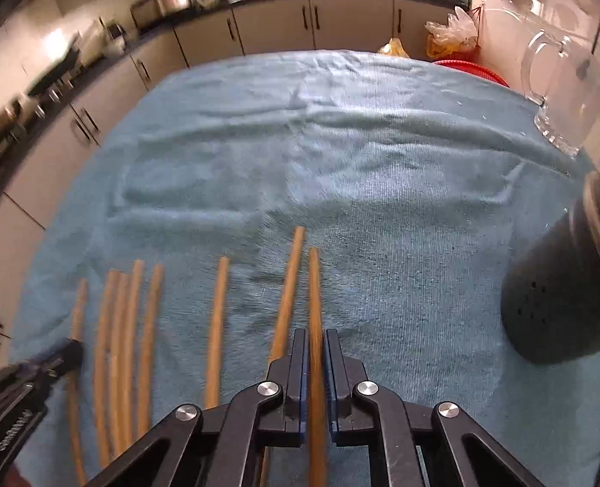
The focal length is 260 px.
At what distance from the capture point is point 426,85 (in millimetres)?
249

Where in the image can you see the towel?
[316,144]

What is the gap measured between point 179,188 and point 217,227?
0.062m

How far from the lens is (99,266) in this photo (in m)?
0.171

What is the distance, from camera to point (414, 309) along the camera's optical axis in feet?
0.420

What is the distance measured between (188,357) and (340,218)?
12.3cm

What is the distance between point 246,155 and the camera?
20.5cm

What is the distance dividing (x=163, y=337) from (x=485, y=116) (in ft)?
1.179

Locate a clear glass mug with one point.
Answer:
(568, 93)

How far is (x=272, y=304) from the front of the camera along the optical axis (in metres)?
0.139

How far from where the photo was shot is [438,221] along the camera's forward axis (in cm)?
15.3

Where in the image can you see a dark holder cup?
(573, 290)

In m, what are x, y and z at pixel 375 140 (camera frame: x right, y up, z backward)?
(0.061, 0.085, -0.197)

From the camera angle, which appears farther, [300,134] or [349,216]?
[300,134]

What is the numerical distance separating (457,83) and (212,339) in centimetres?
39.1

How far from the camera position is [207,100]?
0.911 feet

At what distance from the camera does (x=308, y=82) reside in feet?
0.871

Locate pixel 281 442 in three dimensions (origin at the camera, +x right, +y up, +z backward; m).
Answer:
(-0.006, -0.055, -0.058)

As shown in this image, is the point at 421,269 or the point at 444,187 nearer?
the point at 421,269
